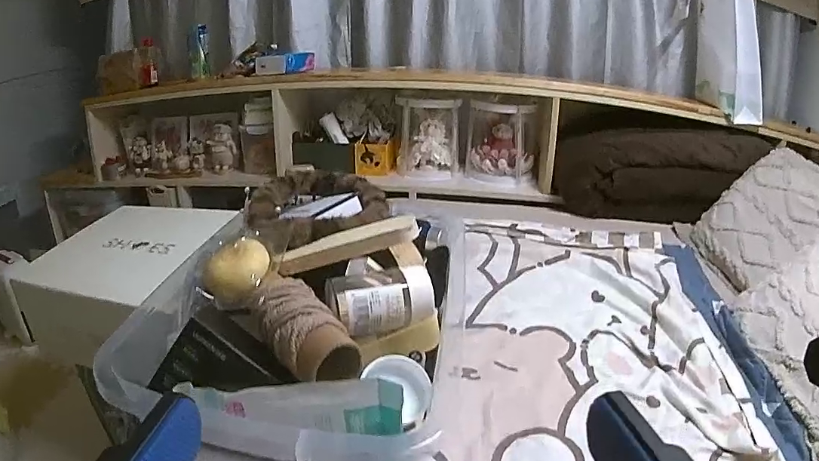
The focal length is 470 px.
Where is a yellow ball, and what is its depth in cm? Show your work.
Position in the image: (238, 268)
Opposite edges: (211, 294), (263, 245)
Size in pixels = √((263 − 211)² + (294 − 245)²) = 71 px
Physical size ≈ 6.0 cm
Distance = focal length × physical size ÷ size in pixels = 470 × 6.0 ÷ 71 = 39.7 cm
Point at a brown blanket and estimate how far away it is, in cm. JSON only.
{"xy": [644, 177], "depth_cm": 94.1}
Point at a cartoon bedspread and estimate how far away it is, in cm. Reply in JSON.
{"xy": [546, 388], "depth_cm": 55.7}
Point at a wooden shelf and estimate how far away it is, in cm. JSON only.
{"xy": [395, 124], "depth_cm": 120.1}
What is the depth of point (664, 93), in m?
1.15
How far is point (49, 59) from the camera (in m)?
1.67
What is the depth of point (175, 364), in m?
0.31
